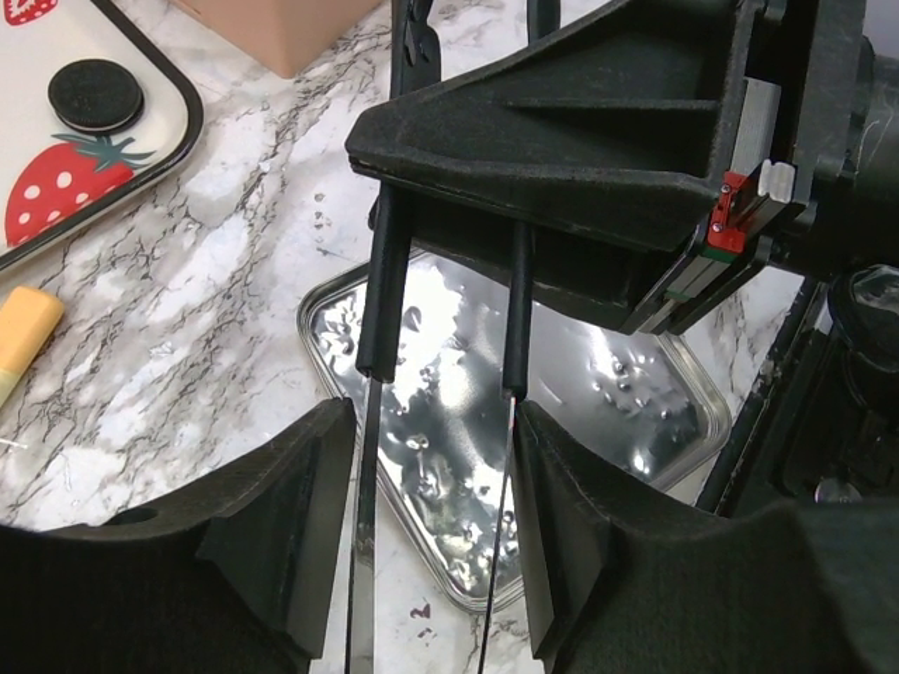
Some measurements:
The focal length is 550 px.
(1) Pick down or up: on screen, which way is the silver tin seen at (635, 396) from the black round cookie?
A) up
B) down
Solution: B
(2) Does a forward translation of 23 centimetres leave the gripper's fingertips short of the point level with the silver tin seen at (635, 396)?
A) Yes
B) No
Solution: B
(3) in the image, relative to the silver tin seen at (635, 396), is the black round cookie left or right?
A) left
B) right
Solution: A
